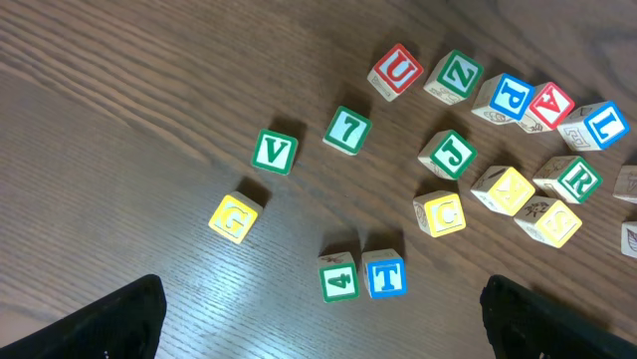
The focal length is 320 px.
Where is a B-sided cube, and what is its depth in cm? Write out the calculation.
Position in the image: (396, 70)
Opposite edges: (378, 90), (411, 56)
Apparent size = √((411 − 378)² + (90 − 56)²) = 47 px
Real size ≈ 3.6 cm
Depth = focal length × real size ÷ apparent size = 320 × 3.6 ÷ 47 = 24.5 cm
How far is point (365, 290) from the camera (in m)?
0.295
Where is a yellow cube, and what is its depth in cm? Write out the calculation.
Position in the image: (237, 212)
Opposite edges: (223, 236), (247, 198)
Apparent size = √((247 − 223)² + (236 − 198)²) = 45 px
Real size ≈ 3.5 cm
Depth = focal length × real size ÷ apparent size = 320 × 3.5 ÷ 45 = 24.9 cm
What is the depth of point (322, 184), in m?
0.288
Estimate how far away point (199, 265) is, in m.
0.289
